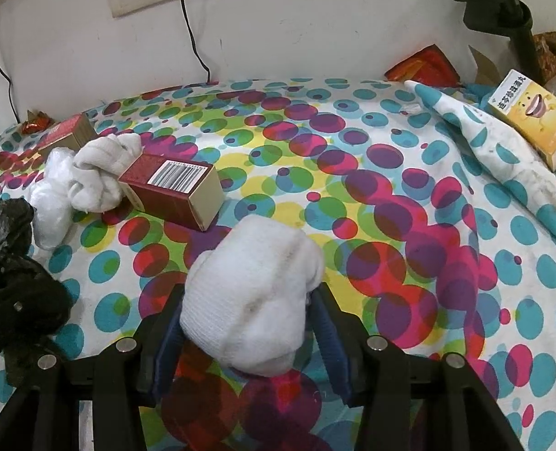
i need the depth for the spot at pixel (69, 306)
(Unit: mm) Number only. 131
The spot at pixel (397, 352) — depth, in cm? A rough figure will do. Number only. 7
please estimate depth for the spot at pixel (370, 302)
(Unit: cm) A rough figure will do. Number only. 13
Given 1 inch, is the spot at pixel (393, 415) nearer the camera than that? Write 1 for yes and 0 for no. 0
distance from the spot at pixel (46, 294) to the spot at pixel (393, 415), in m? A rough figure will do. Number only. 0.16
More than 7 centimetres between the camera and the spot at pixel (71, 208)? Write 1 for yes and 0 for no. 1
